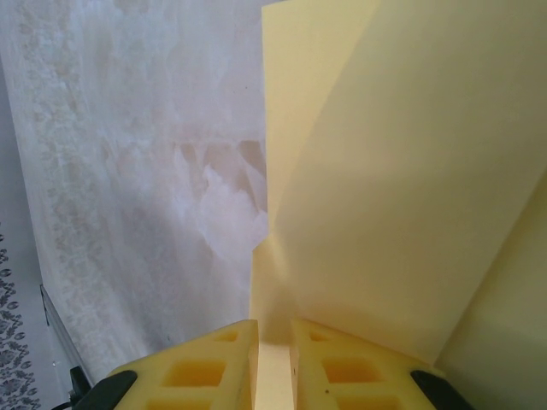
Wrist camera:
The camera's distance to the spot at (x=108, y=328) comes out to 0.26 meters.
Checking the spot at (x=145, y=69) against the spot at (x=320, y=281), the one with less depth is the spot at (x=320, y=281).
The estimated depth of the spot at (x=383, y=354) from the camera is 0.07 meters.
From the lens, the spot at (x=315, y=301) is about 0.09 meters away.
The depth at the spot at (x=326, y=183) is 0.08 meters.
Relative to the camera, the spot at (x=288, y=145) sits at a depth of 0.08 meters.
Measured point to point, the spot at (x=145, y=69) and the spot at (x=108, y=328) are 0.21 meters apart.
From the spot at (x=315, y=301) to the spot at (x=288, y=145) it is 0.04 meters.
